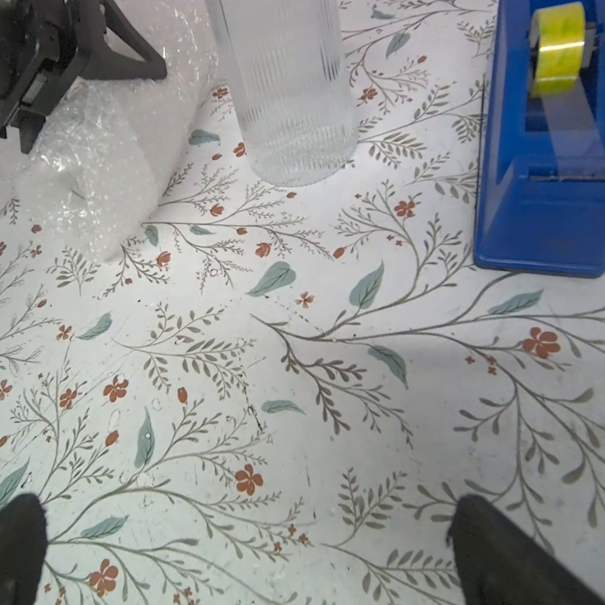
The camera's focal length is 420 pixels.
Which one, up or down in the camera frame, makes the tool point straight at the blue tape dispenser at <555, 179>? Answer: up
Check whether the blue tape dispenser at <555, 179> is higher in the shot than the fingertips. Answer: yes
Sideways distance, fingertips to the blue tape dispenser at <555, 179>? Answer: right: 133mm
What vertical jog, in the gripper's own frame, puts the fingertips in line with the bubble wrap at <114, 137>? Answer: up: 42mm
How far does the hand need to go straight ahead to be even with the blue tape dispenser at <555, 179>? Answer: around 124mm
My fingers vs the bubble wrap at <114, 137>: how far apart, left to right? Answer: left: 94mm
